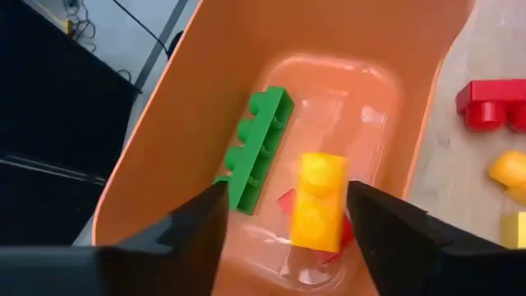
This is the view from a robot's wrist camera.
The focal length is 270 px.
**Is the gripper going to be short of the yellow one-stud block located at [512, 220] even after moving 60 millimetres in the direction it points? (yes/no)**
Yes.

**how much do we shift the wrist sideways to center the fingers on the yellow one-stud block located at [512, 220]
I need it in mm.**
Right: 178 millimetres.

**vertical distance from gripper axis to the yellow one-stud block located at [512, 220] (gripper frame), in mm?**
Down: 64 millimetres.

